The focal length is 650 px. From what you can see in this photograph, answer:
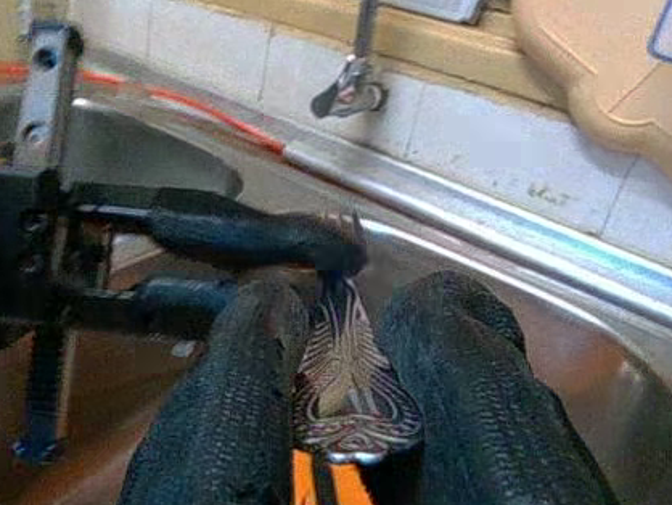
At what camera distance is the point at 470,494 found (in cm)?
6.3

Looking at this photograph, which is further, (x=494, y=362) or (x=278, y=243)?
(x=278, y=243)

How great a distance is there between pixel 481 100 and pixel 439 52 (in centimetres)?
6.3

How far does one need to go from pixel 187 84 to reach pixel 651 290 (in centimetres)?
53.1

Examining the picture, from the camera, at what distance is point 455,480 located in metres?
0.066

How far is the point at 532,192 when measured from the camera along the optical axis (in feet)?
1.878

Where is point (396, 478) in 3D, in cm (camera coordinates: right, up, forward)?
(0.7, -2.8, 8.0)

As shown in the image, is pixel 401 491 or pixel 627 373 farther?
pixel 627 373

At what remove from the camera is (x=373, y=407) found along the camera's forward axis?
0.284 ft

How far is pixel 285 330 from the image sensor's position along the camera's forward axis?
0.277ft

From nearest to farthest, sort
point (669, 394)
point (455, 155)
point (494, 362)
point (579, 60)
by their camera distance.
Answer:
point (494, 362) < point (669, 394) < point (579, 60) < point (455, 155)

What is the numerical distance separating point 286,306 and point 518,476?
0.041 m

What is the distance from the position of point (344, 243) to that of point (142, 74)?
687 millimetres

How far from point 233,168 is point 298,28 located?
0.587ft

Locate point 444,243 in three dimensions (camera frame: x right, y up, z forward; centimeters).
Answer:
(8.8, 0.7, 53.9)

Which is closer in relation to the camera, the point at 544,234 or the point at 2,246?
the point at 2,246

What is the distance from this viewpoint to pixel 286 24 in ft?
2.245

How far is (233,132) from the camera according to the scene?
2.279 ft

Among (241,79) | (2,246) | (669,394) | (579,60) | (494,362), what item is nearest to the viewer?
(494,362)

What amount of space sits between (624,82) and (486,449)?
50.2 centimetres

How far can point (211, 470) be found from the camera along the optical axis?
6.0 centimetres

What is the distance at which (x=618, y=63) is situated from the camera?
1.640 feet

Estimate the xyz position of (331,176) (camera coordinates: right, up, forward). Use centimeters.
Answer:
(-0.6, 7.4, 62.9)
